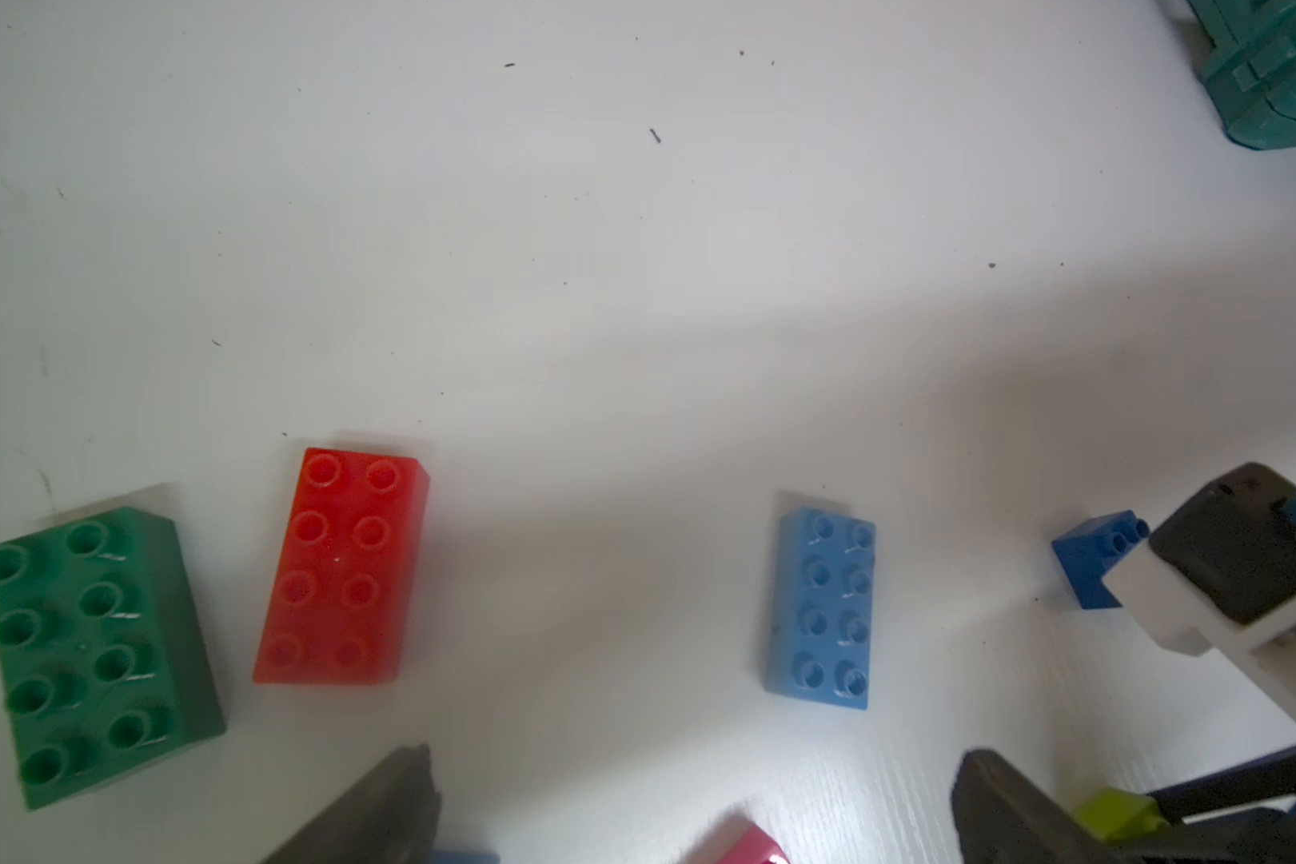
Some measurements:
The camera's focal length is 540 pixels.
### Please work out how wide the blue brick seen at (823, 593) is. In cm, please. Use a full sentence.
In reality, the blue brick seen at (823, 593) is 3.5 cm wide.

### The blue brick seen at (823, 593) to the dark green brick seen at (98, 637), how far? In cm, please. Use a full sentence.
The straight-line distance between the blue brick seen at (823, 593) and the dark green brick seen at (98, 637) is 20.9 cm.

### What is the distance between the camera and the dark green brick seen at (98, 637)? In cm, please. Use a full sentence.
The camera sees the dark green brick seen at (98, 637) at a depth of 14.0 cm.

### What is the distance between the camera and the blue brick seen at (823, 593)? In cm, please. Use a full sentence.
The distance between the camera and the blue brick seen at (823, 593) comes out to 19.3 cm.

